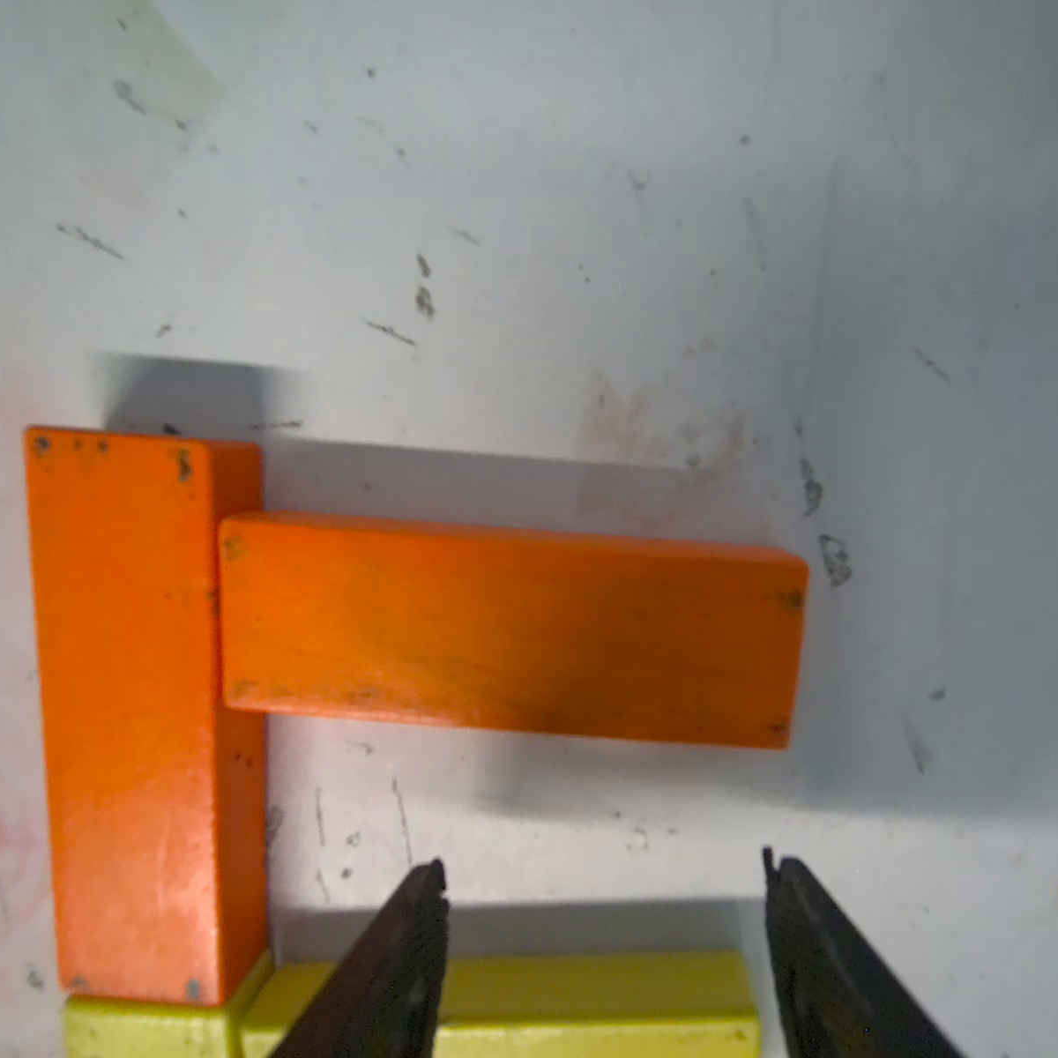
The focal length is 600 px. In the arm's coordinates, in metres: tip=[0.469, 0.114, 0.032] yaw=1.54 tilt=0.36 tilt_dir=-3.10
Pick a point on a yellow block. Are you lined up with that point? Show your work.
Yellow block: pixel (557, 1004)
Spot straight below the gripper: (597, 831)
Error right in the picture ≈ -0.006 m
Error up in the picture ≈ -0.025 m
Picture right, in the arm's axes = (cos(yaw), sin(yaw)) = (cos(1.54), sin(1.54)) = (0.031, 1.000)
Picture up, in the arm's axes = (-sin(yaw), cos(yaw)) = (-1.000, 0.031)
Move = error right × picture right + error up × picture up = -0.006 × (0.031, 1.000) + (-0.025) × (-1.000, 0.031) = (0.025, -0.007) m
Target = tip + move = (0.469, 0.114) + (0.025, -0.007) = (0.494, 0.107) m
Length of the move = √(0.025² + (-0.007)²) = 0.026 m
Lined up (within 0.02 m)? 0.026 ≥ 0.02, so no
